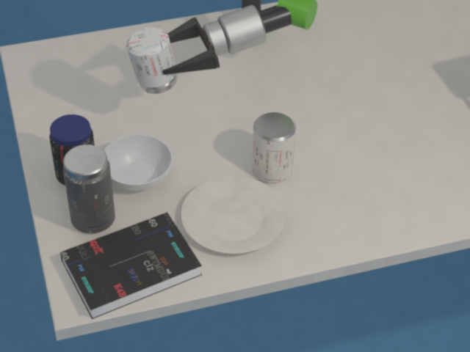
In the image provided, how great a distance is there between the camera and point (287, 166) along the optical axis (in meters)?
1.715

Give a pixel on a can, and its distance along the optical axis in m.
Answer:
(273,147), 1.669 m

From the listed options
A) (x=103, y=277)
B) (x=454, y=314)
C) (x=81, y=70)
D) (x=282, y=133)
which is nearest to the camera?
(x=103, y=277)

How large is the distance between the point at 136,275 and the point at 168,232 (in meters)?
0.101

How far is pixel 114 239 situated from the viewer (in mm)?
1609

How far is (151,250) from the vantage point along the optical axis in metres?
1.594

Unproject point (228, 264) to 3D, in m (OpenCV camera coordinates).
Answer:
(-0.011, 0.145, 1.607)

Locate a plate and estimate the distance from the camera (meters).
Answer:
(233,214), 1.678 meters

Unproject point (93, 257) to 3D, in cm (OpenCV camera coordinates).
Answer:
(-22.9, 13.2, 158.1)

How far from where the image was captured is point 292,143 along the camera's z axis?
5.531 feet

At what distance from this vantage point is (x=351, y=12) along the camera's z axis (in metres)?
2.093

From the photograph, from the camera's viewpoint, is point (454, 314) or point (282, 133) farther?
point (454, 314)

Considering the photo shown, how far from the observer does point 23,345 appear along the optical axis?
2471 millimetres

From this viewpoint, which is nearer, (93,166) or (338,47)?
(93,166)

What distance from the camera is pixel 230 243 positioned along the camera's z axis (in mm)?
1625

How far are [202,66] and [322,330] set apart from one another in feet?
3.531

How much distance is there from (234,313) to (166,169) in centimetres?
91.2

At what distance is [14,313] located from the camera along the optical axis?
2540 millimetres

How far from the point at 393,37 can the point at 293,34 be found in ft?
0.687
